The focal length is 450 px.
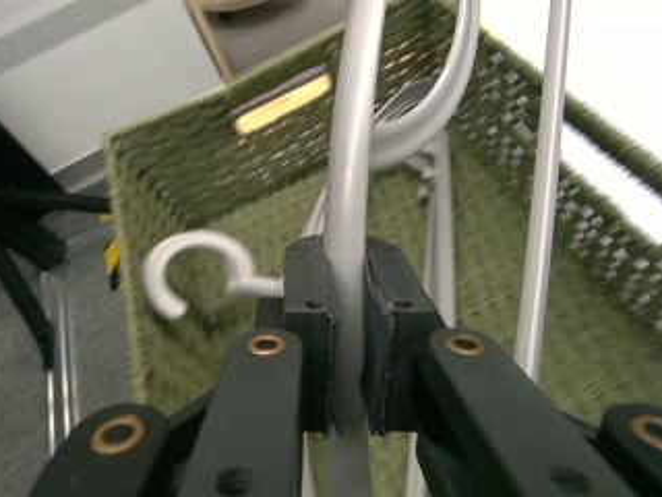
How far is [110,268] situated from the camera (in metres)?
1.161

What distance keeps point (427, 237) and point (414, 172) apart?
66 mm

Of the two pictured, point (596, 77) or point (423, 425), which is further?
point (596, 77)

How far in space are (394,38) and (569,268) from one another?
0.205 metres

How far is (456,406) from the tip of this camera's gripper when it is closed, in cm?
5.5

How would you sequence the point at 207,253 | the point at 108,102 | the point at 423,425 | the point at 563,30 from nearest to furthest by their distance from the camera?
the point at 423,425
the point at 563,30
the point at 207,253
the point at 108,102

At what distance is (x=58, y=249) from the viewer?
1.197 m

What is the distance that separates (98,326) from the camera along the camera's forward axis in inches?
42.12

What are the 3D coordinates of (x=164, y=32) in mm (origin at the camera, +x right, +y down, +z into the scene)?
(-472, -612, 1228)

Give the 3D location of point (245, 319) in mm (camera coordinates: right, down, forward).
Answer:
(-65, 53, 332)

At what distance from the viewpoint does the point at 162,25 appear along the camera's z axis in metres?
1.215

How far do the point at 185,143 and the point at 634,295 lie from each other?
308mm

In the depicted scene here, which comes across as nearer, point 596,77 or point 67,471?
point 67,471

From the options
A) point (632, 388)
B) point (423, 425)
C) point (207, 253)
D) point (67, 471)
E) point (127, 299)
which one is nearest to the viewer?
point (67, 471)

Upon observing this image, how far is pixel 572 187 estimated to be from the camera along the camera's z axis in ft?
0.896

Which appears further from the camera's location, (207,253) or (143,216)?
(207,253)

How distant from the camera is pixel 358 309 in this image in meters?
0.092

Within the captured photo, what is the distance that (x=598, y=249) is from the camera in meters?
0.275

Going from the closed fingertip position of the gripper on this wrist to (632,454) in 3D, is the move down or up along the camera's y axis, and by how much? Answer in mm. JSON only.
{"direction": "down", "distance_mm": 17}

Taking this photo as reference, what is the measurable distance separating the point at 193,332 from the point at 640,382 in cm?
26.6

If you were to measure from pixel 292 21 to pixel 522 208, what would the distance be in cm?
160.5

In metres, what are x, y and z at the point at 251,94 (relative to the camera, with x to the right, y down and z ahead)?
(-0.059, -0.113, 0.326)

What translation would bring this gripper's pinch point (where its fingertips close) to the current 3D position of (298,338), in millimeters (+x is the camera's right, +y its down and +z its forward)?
(-6, 7, -40)

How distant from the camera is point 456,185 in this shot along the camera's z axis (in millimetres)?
355

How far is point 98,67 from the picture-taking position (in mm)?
1192

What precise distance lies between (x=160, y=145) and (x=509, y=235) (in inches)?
10.29

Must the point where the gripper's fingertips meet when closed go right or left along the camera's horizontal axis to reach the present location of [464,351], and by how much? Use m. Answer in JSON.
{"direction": "right", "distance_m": 0.021}
